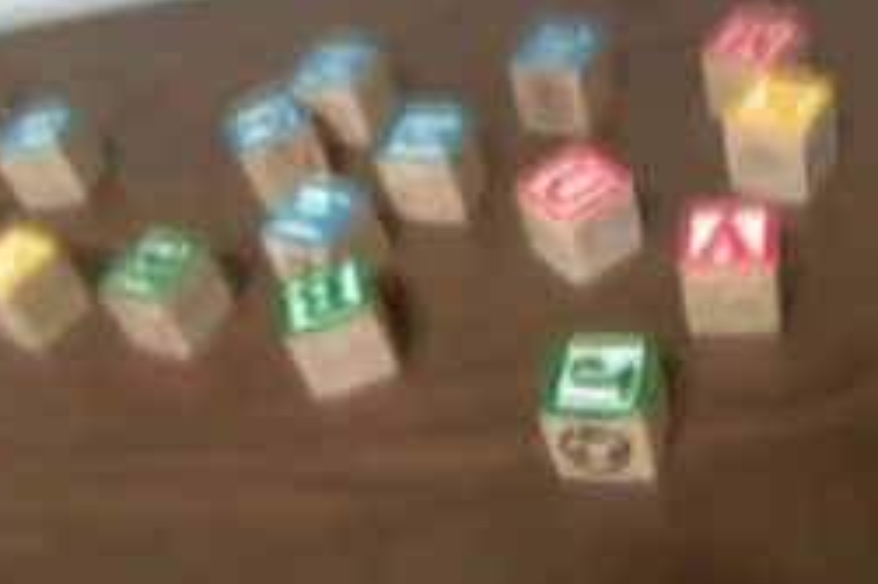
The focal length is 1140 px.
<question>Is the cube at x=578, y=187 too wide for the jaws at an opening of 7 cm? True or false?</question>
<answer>False.</answer>
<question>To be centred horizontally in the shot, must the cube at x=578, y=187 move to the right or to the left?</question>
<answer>Left.</answer>
